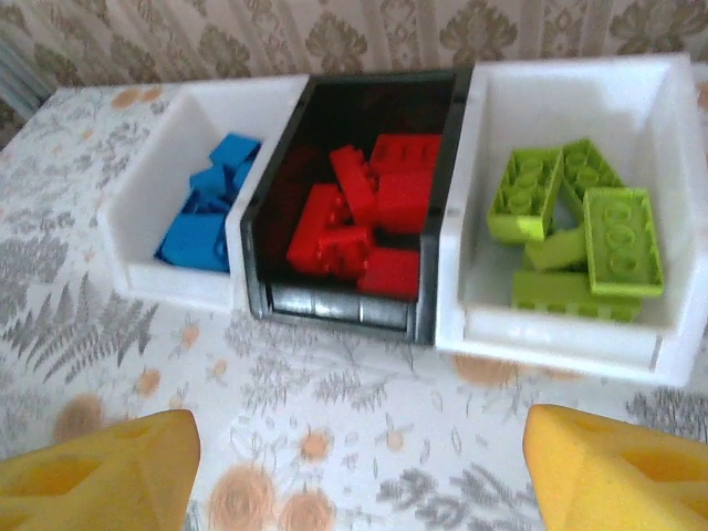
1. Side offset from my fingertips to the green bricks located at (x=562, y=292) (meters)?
Right 0.112 meters.
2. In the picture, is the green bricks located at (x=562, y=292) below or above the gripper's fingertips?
Above.
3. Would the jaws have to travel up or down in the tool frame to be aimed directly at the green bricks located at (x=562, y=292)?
Down.
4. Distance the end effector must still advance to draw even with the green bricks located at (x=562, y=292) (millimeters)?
135 millimeters.
